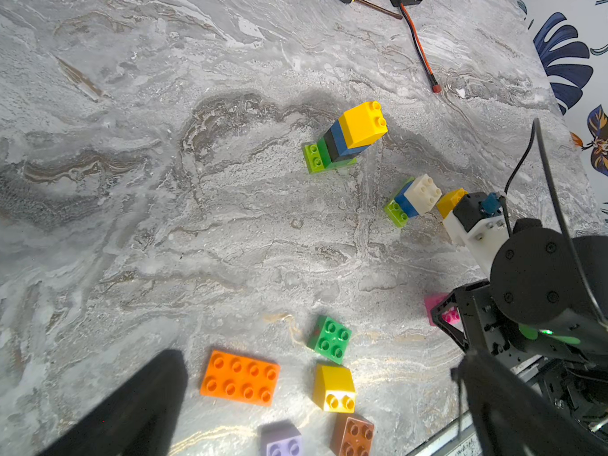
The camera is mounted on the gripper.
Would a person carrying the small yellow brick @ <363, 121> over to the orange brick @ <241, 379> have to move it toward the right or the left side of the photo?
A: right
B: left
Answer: B
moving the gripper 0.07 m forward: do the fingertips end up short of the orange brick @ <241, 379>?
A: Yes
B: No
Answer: A
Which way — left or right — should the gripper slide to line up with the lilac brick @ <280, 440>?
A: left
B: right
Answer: A
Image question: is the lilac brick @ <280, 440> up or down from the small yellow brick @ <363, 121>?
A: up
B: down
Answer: B
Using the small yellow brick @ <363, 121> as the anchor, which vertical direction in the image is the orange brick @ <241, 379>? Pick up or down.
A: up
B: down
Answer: B
